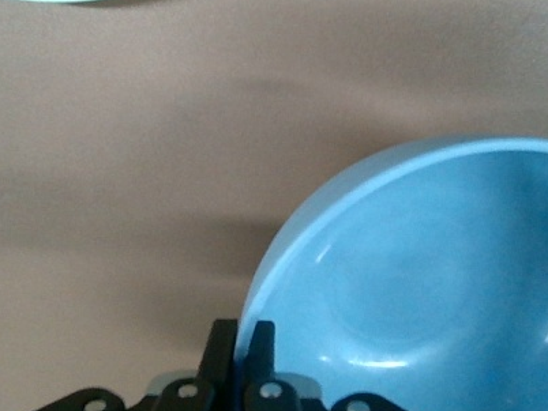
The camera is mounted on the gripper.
The blue bowl at pixel 476,302 vs the spot at 96,218, which is nearer the lens? Not visible? Then just say 'absent'. the blue bowl at pixel 476,302
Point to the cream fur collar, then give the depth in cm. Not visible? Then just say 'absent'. absent
how far between the spot at 220,304 and the spot at 102,37 approximately 13.0 centimeters
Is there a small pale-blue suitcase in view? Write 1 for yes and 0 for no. 0
